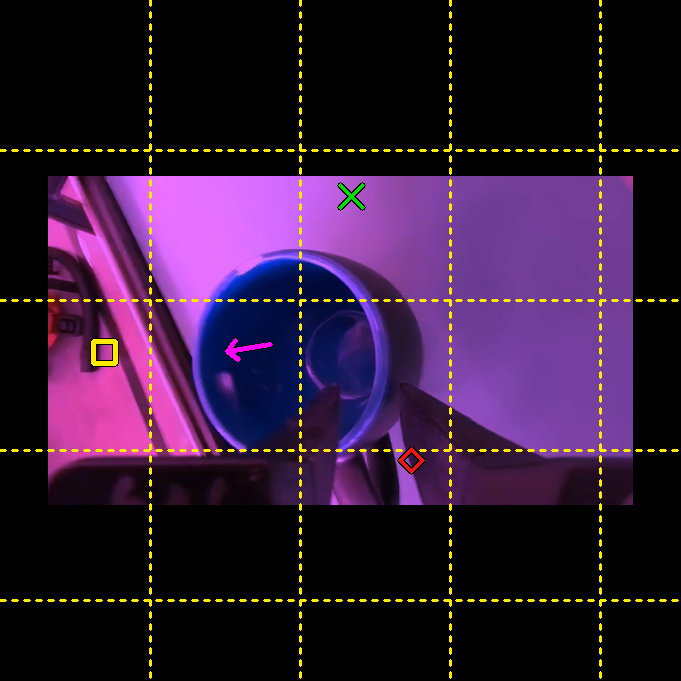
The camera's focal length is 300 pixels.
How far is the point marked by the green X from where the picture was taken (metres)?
0.209

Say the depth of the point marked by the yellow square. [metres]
1.538

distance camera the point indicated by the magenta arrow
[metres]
0.143

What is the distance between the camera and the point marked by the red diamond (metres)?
0.089

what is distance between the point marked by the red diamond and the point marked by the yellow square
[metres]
1.931

